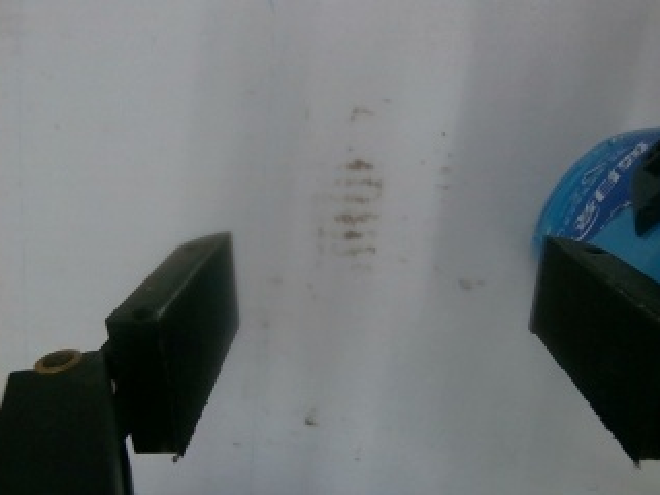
Estimate the distance between the camera and the point at (13, 157). No need to be exact. Tell me briefly.
Answer: About 12 in from the camera.
What depth does the camera see the point at (463, 118) at? No need to be exact. Tell me briefly.
Answer: Approximately 11 in.
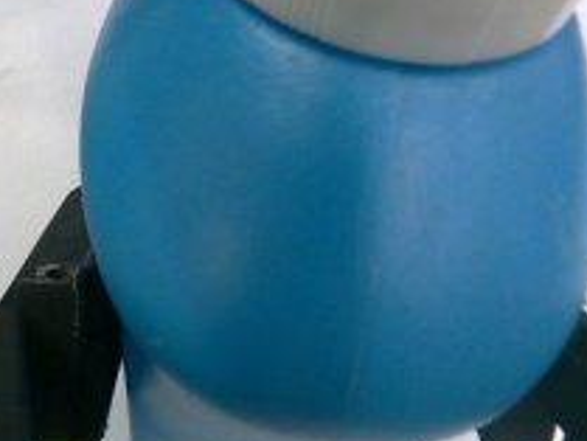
Estimate the distance between the camera and the point at (32, 374). No need to be exact. Tell me briefly.
Answer: About 3 in from the camera.
What depth does the camera see the point at (276, 198) at? No need to be exact. Tell me briefly.
Answer: Approximately 2 in.
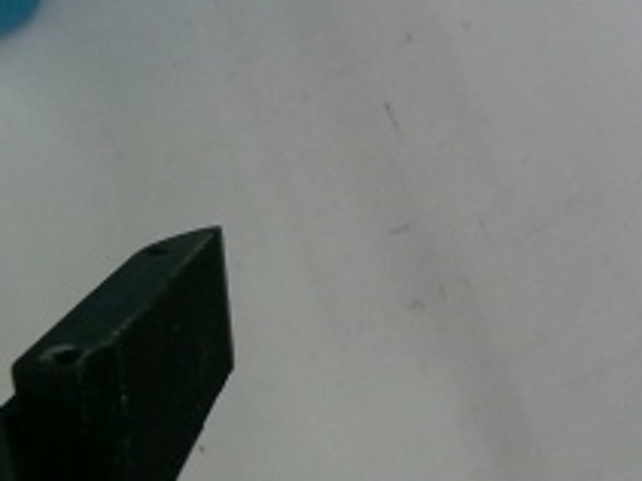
Estimate the distance between the camera and the point at (567, 242). No need to be exact. Tell me briefly.
Answer: About 9 in from the camera.
What depth does the camera see the point at (610, 242) at? No need to be exact. Tell me briefly.
Answer: Approximately 9 in.
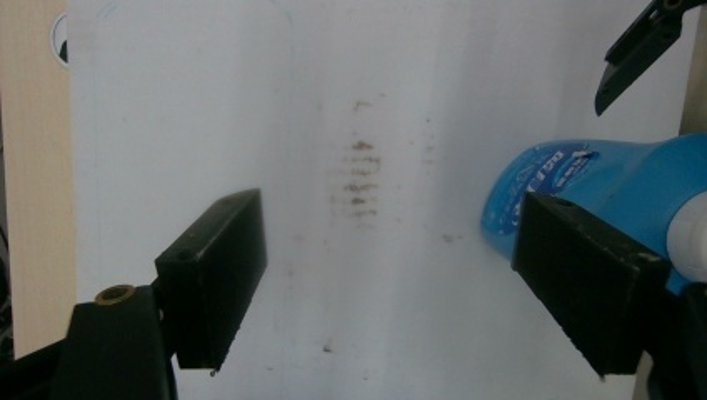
Estimate the distance between the camera and the point at (587, 29). No need to be exact. Tell me briefly.
Answer: About 10 in from the camera.
What depth does the camera see the point at (222, 22) at? No need to be exact. Tell me briefly.
Answer: Approximately 12 in.
